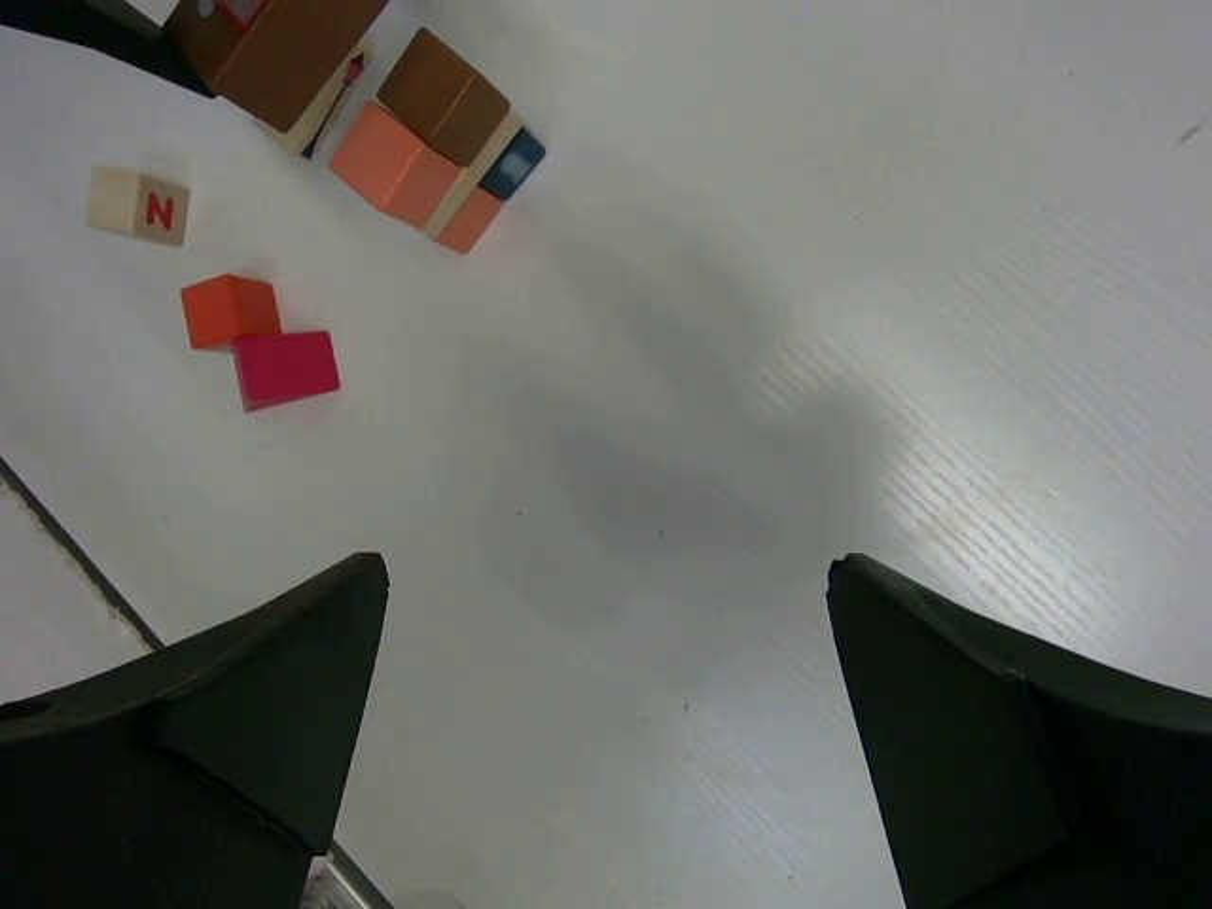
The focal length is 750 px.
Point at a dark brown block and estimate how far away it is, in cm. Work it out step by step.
Pixel: (436, 93)
Edges: (398, 63), (489, 136)
Size in pixels = sqrt((489 - 398)**2 + (136 - 63)**2) = 117 px
Real size ~ 4.0 cm
Distance from the camera = focal length * real size / size in pixels = 750 * 4.0 / 117 = 25.6 cm
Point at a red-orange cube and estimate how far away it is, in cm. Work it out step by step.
Pixel: (230, 307)
Edges: (223, 275), (236, 336)
Size in pixels = sqrt((236 - 223)**2 + (336 - 275)**2) = 62 px
Real size ~ 2.9 cm
Distance from the camera = focal length * real size / size in pixels = 750 * 2.9 / 62 = 35.1 cm
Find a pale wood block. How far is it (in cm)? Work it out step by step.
Pixel: (133, 203)
Edges: (131, 235), (145, 174)
Size in pixels = sqrt((145 - 131)**2 + (235 - 174)**2) = 63 px
Real size ~ 3.0 cm
Distance from the camera = focal length * real size / size in pixels = 750 * 3.0 / 63 = 35.7 cm
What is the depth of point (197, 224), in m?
0.378
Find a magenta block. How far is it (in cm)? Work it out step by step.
Pixel: (279, 368)
Edges: (237, 376), (334, 352)
Size in pixels = sqrt((334 - 237)**2 + (376 - 352)**2) = 100 px
Real size ~ 4.5 cm
Distance from the camera = focal length * real size / size in pixels = 750 * 4.5 / 100 = 33.8 cm
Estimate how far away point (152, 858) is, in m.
0.074
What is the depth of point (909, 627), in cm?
10.9
